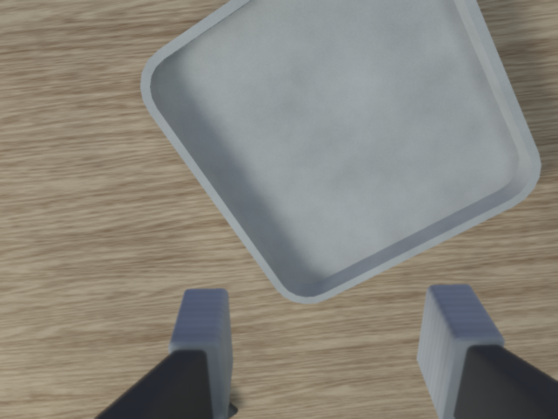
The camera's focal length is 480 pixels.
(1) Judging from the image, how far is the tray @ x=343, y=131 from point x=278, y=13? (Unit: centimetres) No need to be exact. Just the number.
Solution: 8
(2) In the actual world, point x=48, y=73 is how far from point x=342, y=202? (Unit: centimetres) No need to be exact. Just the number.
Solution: 20
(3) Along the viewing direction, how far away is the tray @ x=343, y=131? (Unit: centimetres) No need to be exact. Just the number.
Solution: 30
